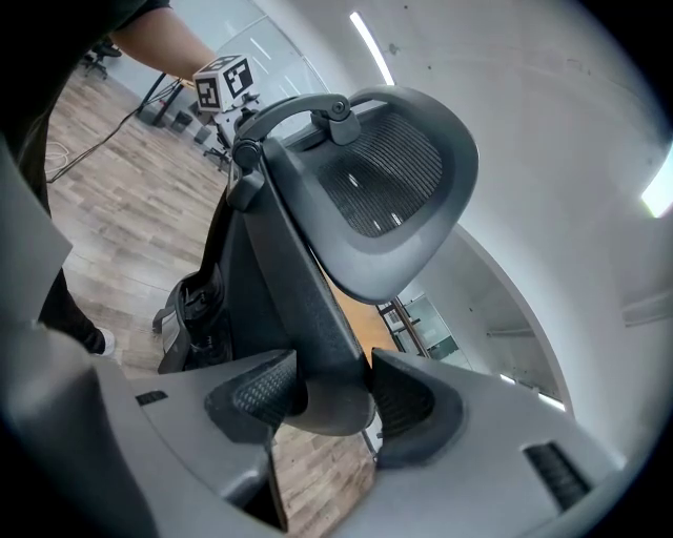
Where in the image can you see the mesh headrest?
[389,178]

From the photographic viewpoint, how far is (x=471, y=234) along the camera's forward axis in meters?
1.512
